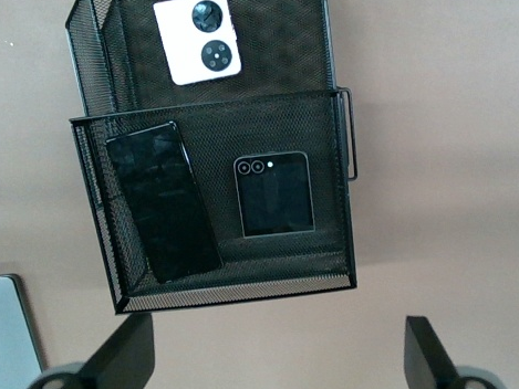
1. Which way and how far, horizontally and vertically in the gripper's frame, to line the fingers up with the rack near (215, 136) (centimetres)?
8.3 to the left, then 6.3 up
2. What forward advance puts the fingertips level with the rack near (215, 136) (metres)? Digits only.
0.275
